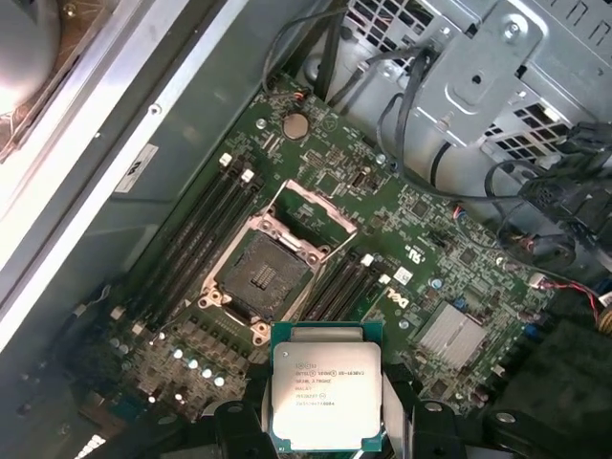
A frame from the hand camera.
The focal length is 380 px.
camera proximity the cpu at (328, 392) vs point (266, 181) = the cpu at (328, 392)
more distant of point (462, 87) / point (141, 349) = point (141, 349)
Distance (point (144, 151), the cpu at (328, 392)) = 0.15 m
closer: point (144, 151) or the finned silver heat sink at (449, 336) = point (144, 151)
point (186, 360) depth = 0.32 m
measured distance point (266, 181) to the finned silver heat sink at (449, 336) = 0.20 m
